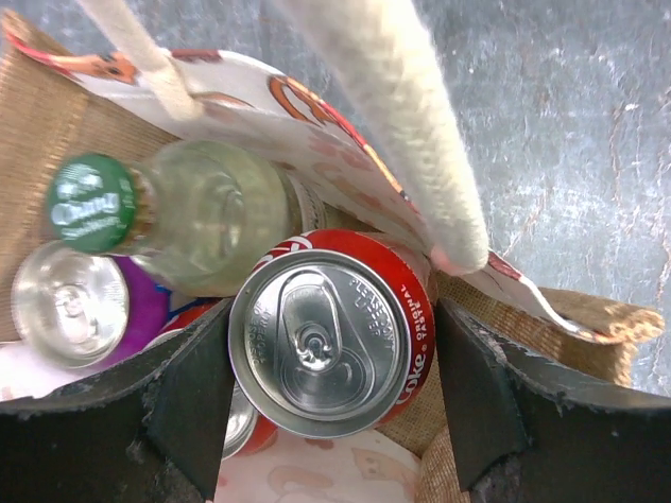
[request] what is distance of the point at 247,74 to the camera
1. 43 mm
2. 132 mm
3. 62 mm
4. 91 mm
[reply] 2
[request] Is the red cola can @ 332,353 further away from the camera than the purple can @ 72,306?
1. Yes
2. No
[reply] 2
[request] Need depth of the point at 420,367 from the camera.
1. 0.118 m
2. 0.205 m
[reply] 1
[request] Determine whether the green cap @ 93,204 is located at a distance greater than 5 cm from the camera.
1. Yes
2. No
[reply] 1
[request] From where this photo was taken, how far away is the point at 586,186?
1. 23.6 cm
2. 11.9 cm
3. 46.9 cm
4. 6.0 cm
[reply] 1
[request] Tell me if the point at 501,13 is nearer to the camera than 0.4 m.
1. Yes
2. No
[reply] 1
